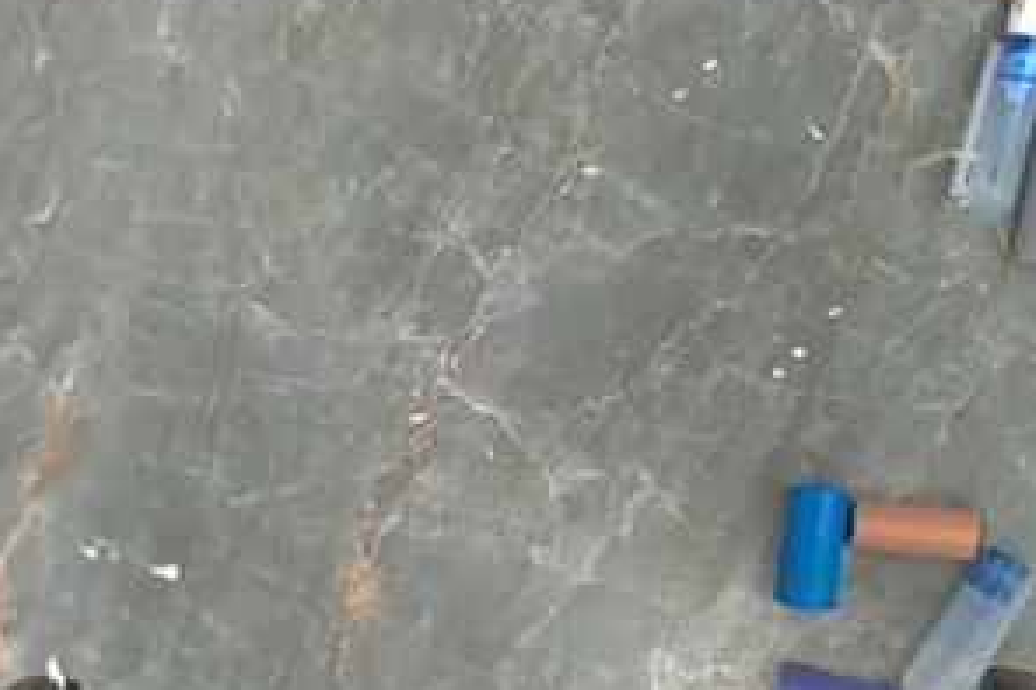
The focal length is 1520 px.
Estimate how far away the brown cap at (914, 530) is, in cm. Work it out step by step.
Physical span ≈ 3.1 cm
Edge pixels: (855, 525), (981, 536)
Span in the image = √((981 - 855)² + (536 - 525)²) = 126 px
Depth = focal length × physical span / span in the image = 1520 × 3.1 / 126 = 37.4 cm
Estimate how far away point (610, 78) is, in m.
0.395
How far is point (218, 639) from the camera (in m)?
0.426
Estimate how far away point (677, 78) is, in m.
0.391
